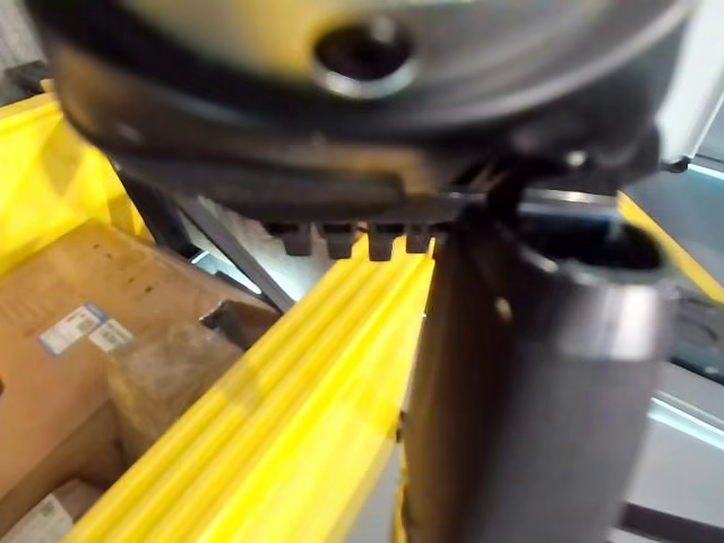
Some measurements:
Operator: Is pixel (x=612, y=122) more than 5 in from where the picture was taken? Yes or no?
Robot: no
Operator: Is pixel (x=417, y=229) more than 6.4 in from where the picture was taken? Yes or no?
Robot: no
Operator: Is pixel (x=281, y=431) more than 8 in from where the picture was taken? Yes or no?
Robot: no
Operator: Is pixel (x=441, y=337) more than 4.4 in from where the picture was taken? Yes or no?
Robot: no
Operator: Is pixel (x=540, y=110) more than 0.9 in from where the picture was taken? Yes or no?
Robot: yes
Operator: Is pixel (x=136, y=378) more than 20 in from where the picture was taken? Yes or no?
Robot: no
